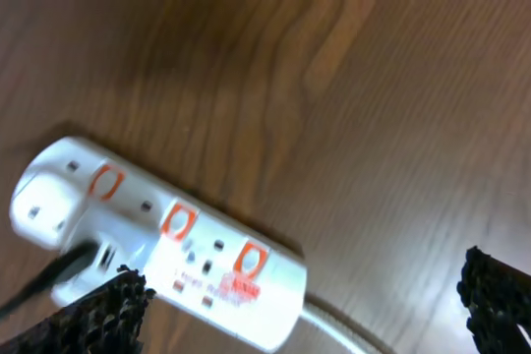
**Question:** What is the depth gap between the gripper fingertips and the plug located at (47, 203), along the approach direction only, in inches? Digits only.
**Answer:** 4.0

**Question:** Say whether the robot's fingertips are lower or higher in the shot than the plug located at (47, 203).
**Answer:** lower

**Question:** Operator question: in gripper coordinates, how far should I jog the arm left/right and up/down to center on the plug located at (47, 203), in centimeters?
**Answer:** left 15.4, down 2.8

